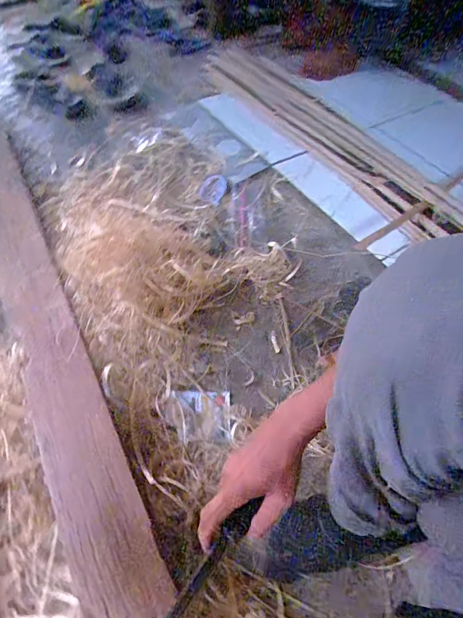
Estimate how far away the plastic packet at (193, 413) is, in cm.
63.5
